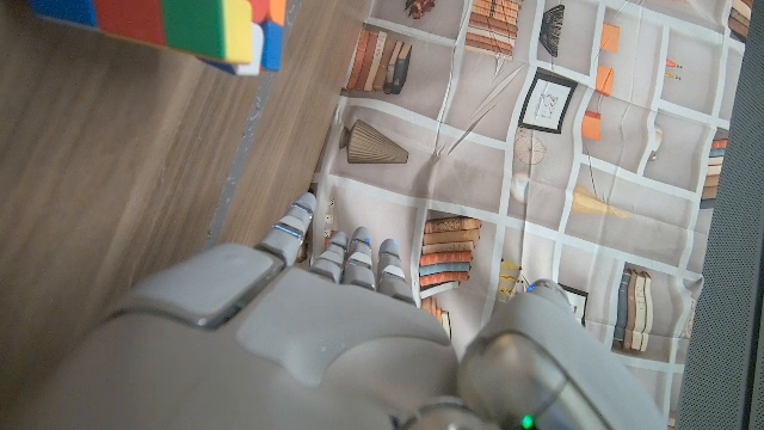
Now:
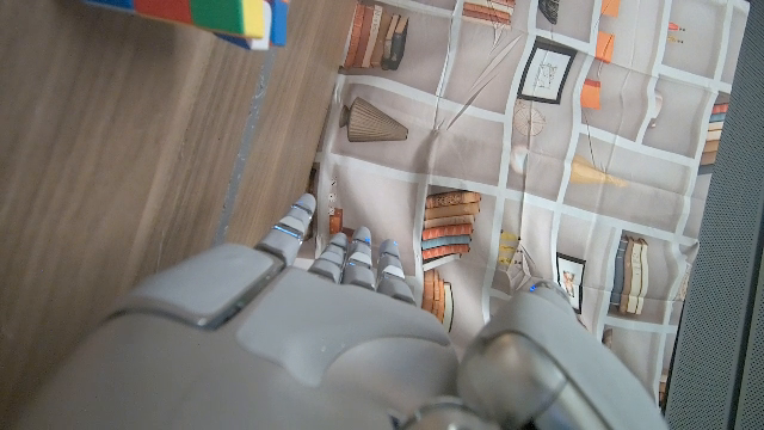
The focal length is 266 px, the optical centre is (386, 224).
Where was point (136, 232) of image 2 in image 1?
[100, 266]
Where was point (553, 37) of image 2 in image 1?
[553, 69]
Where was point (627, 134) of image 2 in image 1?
[628, 166]
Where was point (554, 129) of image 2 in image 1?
[555, 158]
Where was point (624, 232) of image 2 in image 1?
[627, 264]
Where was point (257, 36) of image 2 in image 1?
[243, 62]
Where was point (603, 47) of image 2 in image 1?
[603, 80]
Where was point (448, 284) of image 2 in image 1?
[445, 313]
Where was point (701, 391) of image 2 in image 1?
out of view
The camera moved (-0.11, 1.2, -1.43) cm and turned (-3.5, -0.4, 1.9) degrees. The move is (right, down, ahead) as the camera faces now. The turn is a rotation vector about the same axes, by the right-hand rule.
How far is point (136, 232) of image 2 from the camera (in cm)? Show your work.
In image 1: (100, 266)
Lens distortion: small
Without the rotation = (100, 266) rotated by (3.5, 0.4, -1.9) degrees = (108, 258)
Parallax in x = 108 - 136 = -28 px
Pixels from centre = 108 - 386 = -278 px
Depth = (focal length · move right - pixels from centre · move ahead) / parallax = (266 · (-0.11) - (-278) · (-1.43)) / (-28) = (-29.26 - 397.54) / (-28) = -426.8 / (-28) = 15.2 cm
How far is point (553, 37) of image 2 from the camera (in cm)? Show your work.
In image 1: (553, 69)
Lens distortion: small, but non-square pixels can throw off triangulation
Estimated depth ≈ 54.7 cm
